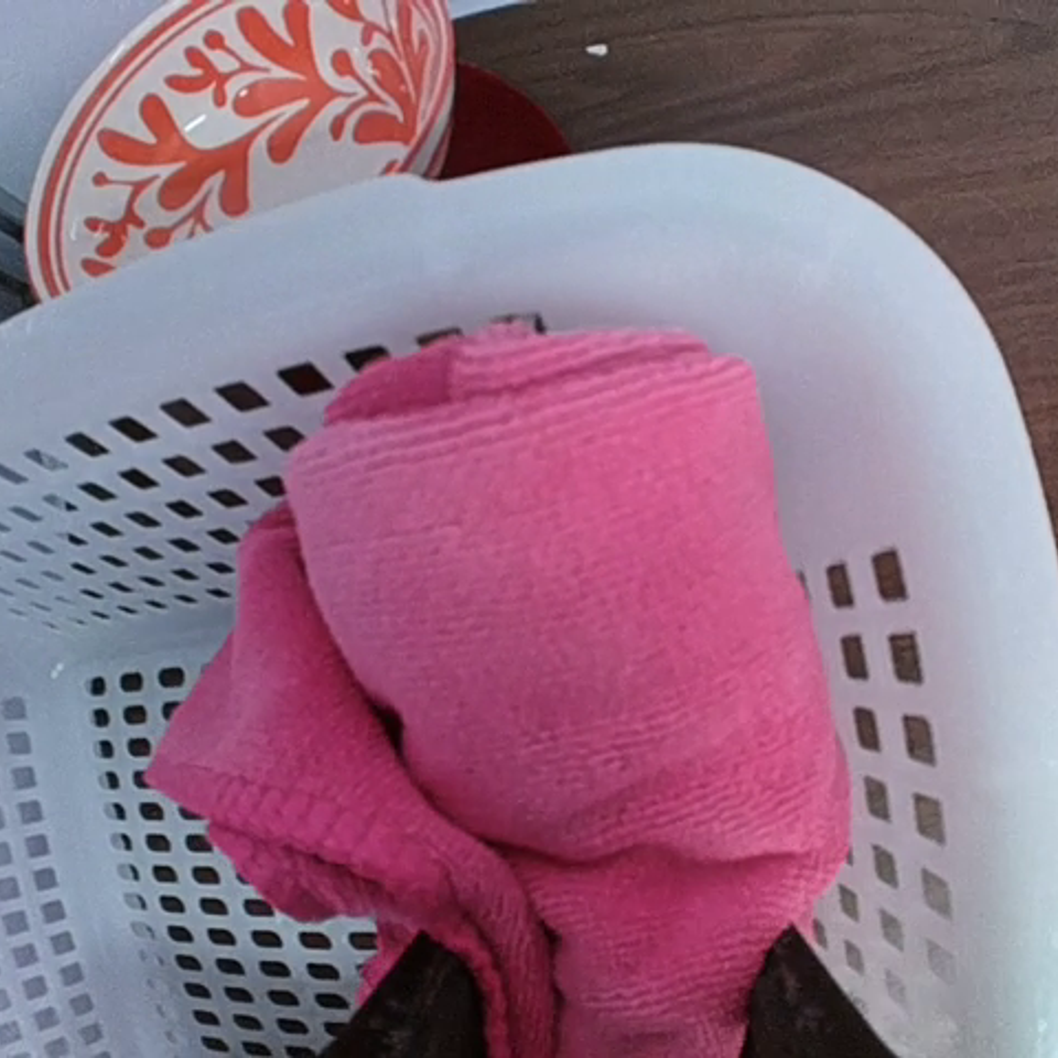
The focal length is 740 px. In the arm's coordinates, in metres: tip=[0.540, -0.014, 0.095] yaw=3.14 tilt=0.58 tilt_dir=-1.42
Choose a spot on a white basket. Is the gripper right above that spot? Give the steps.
White basket: at (78, 463)
Going straight down, the gripper lands at: (606, 936)
Offset right in the picture ~ -0.087 m
Offset up in the picture ~ 0.069 m
Picture right, in the arm's axes = (cos(yaw), sin(yaw)) = (cos(3.14), sin(3.14)) = (-1.000, 0.002)
Picture up, in the arm's axes = (-sin(yaw), cos(yaw)) = (-0.002, -1.000)
Move = offset right * picture right + offset up * picture up = -0.087 * (-1.000, 0.002) + 0.069 * (-0.002, -1.000) = (0.087, -0.069) m
Target = tip + move = (0.540, -0.014) + (0.087, -0.069) = (0.627, -0.083) m
Distance to move = sqrt(0.087**2 + (-0.069)**2) = 0.111 m
Lined up (within 0.02 m)? 0.111 >= 0.02, so no
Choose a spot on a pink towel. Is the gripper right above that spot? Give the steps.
Pink towel: at (523, 556)
Going straight down, the gripper lands at: (606, 936)
Offset right in the picture ~ -0.005 m
Offset up in the picture ~ 0.049 m
Picture right, in the arm's axes = (cos(yaw), sin(yaw)) = (cos(3.14), sin(3.14)) = (-1.000, 0.002)
Picture up, in the arm's axes = (-sin(yaw), cos(yaw)) = (-0.002, -1.000)
Move = offset right * picture right + offset up * picture up = -0.005 * (-1.000, 0.002) + 0.049 * (-0.002, -1.000) = (0.005, -0.049) m
Target = tip + move = (0.540, -0.014) + (0.005, -0.049) = (0.545, -0.063) m
Distance to move = sqrt(0.005**2 + (-0.049)**2) = 0.049 m
Lined up (within 0.02 m)? 0.049 >= 0.02, so no
